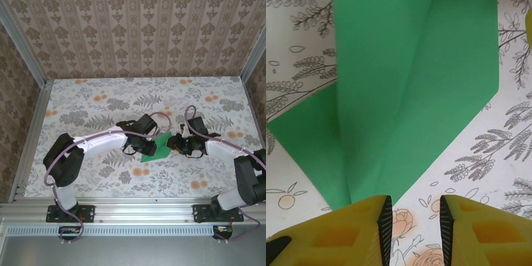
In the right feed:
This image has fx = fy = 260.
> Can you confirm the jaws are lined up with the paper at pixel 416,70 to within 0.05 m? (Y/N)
Y
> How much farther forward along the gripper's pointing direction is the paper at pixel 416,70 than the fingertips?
The paper at pixel 416,70 is 2.9 in ahead.
